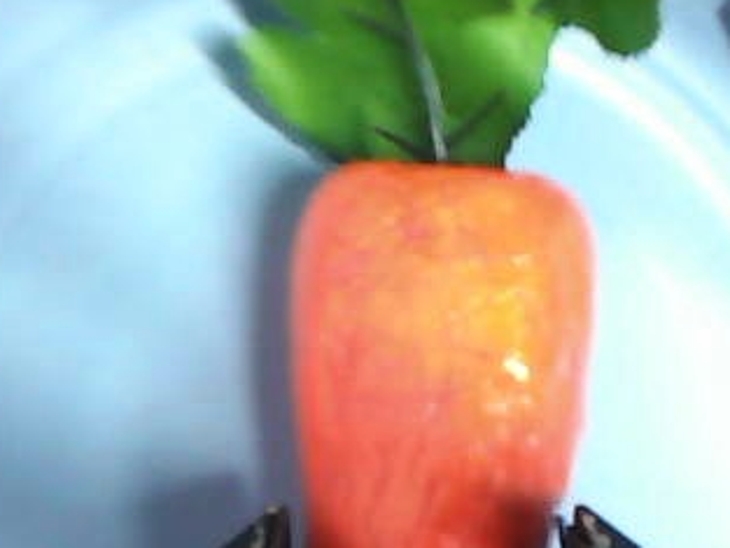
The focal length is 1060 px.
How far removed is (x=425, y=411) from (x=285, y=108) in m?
0.059

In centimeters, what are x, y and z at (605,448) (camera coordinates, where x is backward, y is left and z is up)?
(-17.9, -4.1, -3.0)

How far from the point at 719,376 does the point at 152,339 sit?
0.325 feet

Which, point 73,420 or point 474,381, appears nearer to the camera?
point 474,381

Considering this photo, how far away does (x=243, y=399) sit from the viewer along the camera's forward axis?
17.0 centimetres

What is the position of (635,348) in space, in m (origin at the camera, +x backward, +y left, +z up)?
(-0.184, -0.048, -0.013)

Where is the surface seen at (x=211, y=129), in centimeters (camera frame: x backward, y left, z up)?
(-18.3, 2.6, 2.4)

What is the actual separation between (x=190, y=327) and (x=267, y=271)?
0.017 metres

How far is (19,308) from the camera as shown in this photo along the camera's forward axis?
16.2 cm

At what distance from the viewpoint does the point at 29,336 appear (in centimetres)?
16.1

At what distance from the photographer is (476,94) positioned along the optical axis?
0.530 ft

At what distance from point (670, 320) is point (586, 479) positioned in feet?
0.108

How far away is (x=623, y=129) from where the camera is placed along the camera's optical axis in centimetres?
19.4

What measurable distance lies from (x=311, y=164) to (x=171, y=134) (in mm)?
24

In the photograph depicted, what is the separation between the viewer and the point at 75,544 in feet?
0.502

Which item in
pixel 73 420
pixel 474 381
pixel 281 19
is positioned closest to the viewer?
pixel 474 381

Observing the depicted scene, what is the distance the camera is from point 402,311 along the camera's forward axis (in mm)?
139

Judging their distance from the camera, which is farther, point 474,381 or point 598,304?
point 598,304

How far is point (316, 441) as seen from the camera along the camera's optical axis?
0.462 feet

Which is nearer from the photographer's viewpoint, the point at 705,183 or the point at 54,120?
the point at 54,120

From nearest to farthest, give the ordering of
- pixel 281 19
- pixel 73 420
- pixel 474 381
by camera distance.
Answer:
pixel 474 381 → pixel 73 420 → pixel 281 19

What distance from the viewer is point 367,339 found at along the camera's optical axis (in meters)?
0.139

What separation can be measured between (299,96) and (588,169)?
0.188 ft
